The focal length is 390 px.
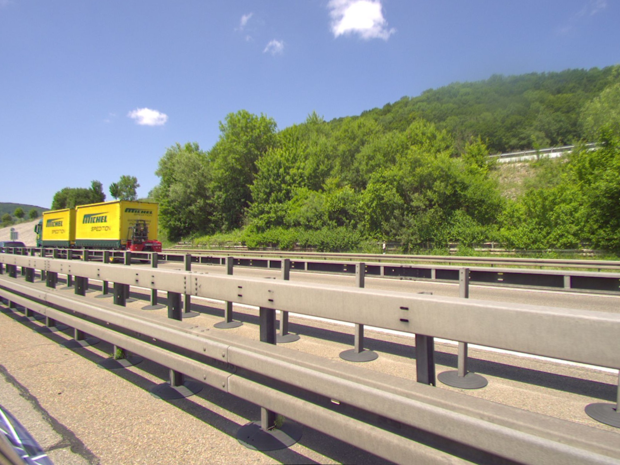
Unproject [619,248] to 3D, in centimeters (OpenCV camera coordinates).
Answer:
(1436, 72, 1779)

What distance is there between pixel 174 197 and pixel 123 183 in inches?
1894

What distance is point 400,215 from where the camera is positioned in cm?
2505

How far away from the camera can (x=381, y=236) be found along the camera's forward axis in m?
26.0

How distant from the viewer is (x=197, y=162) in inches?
1582

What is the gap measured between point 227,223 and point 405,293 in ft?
98.1

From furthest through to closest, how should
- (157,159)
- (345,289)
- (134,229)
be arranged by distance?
1. (157,159)
2. (134,229)
3. (345,289)

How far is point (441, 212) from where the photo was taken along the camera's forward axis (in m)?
22.6

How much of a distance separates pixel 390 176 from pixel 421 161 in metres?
2.25

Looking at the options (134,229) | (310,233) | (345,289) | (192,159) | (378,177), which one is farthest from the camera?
(192,159)

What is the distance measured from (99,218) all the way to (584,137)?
32024 millimetres

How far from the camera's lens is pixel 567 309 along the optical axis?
8.30 m

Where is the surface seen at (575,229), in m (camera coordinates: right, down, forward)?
(13.17, -0.12, 19.03)

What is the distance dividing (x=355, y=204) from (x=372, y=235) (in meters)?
2.38

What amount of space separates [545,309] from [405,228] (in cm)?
1664

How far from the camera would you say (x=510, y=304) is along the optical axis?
8.99 meters

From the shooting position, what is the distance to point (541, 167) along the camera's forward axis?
1165 inches

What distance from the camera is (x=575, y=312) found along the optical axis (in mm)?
7849

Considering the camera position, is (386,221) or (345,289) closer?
(345,289)

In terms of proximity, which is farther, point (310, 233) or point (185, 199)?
point (185, 199)

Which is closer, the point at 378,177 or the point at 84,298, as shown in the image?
the point at 84,298

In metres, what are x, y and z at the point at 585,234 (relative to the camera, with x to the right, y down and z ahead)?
(13.50, 0.09, 18.77)

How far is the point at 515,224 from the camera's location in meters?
21.5
